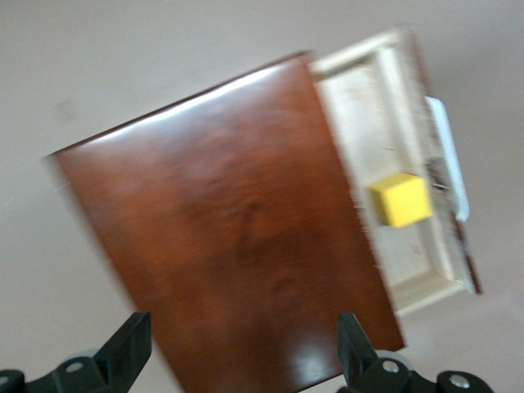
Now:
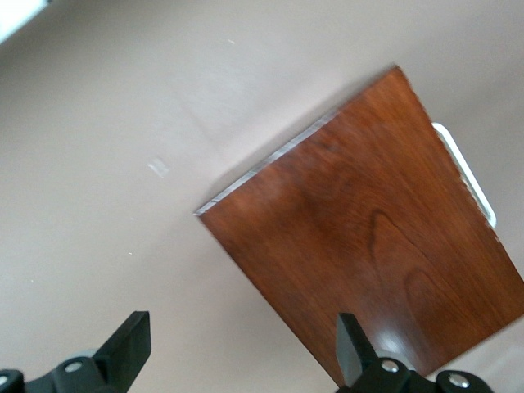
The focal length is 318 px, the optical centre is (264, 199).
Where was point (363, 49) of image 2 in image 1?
[314, 51]
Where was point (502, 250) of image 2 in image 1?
[380, 281]
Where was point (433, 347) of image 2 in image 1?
[291, 368]
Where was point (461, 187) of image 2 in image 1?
[350, 201]
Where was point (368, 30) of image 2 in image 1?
[322, 33]
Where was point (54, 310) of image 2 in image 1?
out of view
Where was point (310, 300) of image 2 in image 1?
[165, 285]
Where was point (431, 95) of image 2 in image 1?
hidden
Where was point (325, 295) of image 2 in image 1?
[182, 285]
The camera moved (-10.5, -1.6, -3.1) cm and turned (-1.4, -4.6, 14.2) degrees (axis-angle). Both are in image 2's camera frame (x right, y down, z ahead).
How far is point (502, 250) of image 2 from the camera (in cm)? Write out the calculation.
Same point in image 1: (380, 281)
Lens distortion: small
With the camera's turn undone = (380, 281) rotated by (1.4, 4.6, -14.2) degrees = (425, 241)
Parallax in x = 425 - 502 = -77 px
Pixels from centre = 425 - 264 = 161 px
Depth = (focal length * move right - pixels from centre * move ahead) / parallax = (318 * (-10.5) - 161 * (-3.1)) / (-77) = (-3339 - (-499.1)) / (-77) = -2839.9 / (-77) = 36.9 cm
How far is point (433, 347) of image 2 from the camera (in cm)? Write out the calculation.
Same point in image 1: (291, 368)
Lens distortion: small
With the camera's turn undone = (291, 368) rotated by (1.4, 4.6, -14.2) degrees = (356, 346)
Parallax in x = 356 - 433 = -77 px
Pixels from centre = 356 - 264 = 92 px
Depth = (focal length * move right - pixels from centre * move ahead) / parallax = (318 * (-10.5) - 92 * (-3.1)) / (-77) = (-3339 - (-285.2)) / (-77) = -3053.8 / (-77) = 39.7 cm
